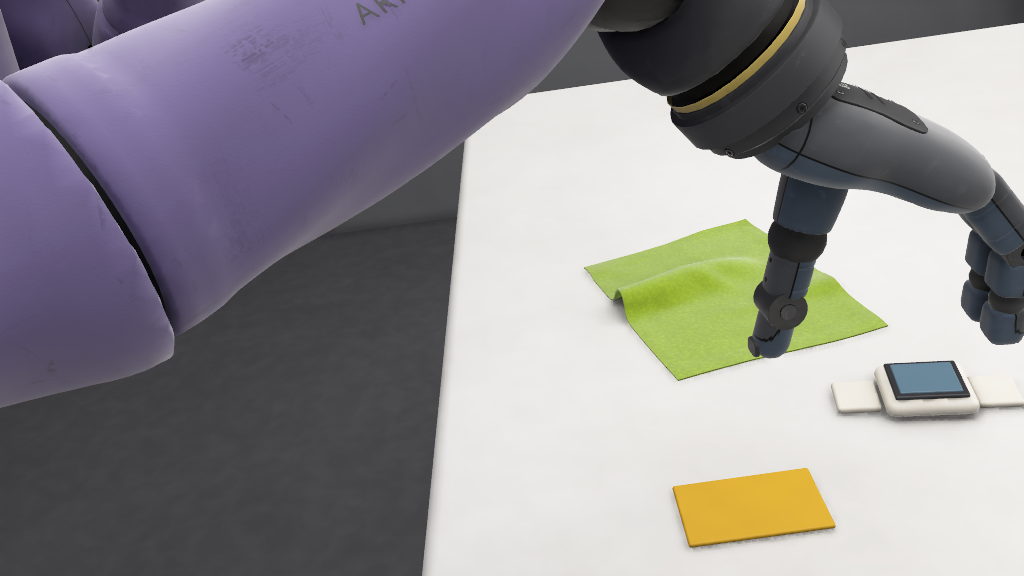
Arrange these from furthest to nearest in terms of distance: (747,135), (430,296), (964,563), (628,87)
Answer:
(430,296) > (628,87) > (964,563) > (747,135)

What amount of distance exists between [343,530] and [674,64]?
1.544m

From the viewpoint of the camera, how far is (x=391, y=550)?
167.4 cm

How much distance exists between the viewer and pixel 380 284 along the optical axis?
101.43 inches

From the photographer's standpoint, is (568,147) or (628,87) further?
(628,87)

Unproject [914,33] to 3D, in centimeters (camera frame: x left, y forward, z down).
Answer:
(-110.0, 265.1, -69.5)

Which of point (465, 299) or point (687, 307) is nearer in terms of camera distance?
point (687, 307)

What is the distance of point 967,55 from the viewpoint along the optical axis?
122.2cm

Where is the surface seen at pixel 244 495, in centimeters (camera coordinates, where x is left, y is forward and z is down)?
(51.5, 186.7, 39.9)

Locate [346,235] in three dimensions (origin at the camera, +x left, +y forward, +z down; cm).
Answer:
(49.4, 289.4, -15.7)

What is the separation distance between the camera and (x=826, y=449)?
605 mm

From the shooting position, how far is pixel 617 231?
0.921m

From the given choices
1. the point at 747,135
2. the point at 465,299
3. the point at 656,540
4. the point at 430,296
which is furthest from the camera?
the point at 430,296

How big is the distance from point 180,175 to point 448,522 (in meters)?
0.423

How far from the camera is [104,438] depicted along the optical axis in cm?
211.3

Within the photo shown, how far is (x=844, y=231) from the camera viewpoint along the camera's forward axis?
85.5 cm

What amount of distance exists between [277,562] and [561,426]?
1178 millimetres

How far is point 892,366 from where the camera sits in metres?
0.644

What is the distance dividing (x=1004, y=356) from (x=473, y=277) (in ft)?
1.424

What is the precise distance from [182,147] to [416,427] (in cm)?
180.4

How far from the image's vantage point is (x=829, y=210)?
382 mm

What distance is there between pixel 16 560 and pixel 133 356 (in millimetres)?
1850

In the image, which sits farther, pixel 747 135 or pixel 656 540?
pixel 656 540
